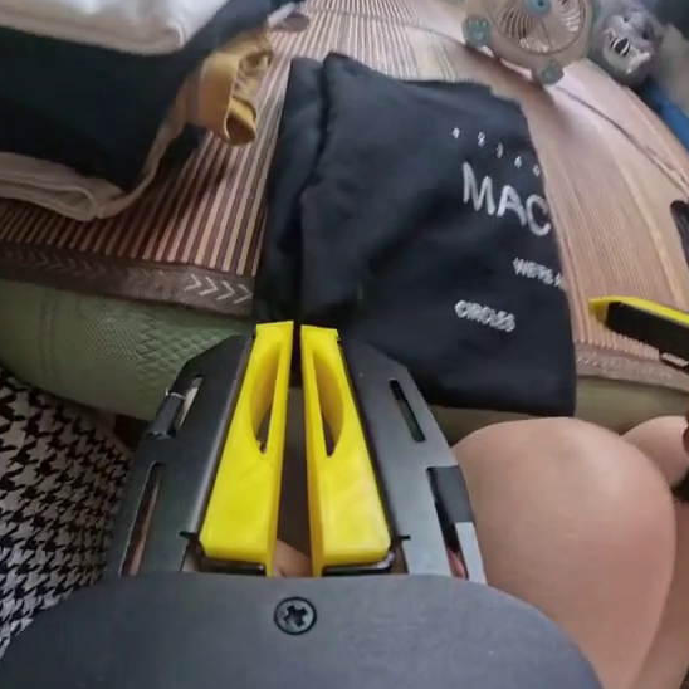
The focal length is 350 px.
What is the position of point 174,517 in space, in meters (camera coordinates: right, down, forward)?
(-0.034, 0.035, 0.061)

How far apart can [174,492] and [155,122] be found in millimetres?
205

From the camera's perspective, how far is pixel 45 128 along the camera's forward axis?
12.9 centimetres

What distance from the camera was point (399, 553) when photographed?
0.063m

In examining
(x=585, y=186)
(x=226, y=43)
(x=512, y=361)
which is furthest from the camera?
(x=585, y=186)

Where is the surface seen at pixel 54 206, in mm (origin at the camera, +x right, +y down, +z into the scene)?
(-232, -114, 211)

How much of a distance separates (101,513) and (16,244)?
0.380m

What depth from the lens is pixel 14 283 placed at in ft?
0.651

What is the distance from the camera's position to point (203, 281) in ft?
0.803

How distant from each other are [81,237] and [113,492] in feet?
1.286

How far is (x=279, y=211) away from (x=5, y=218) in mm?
260

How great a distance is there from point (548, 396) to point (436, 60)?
570 millimetres

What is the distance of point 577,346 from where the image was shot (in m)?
0.320

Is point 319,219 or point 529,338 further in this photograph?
point 529,338

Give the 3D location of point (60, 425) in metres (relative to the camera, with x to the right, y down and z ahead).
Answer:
(-0.274, 0.081, 0.267)

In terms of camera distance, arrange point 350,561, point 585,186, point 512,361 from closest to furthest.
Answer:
point 350,561
point 512,361
point 585,186

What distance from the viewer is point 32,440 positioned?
0.217m

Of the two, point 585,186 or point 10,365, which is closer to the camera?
point 10,365

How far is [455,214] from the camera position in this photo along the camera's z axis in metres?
0.307

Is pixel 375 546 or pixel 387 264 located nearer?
pixel 375 546

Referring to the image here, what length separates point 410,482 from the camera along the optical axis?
7.5cm

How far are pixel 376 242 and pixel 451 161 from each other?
0.155 m

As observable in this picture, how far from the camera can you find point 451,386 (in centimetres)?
27.1
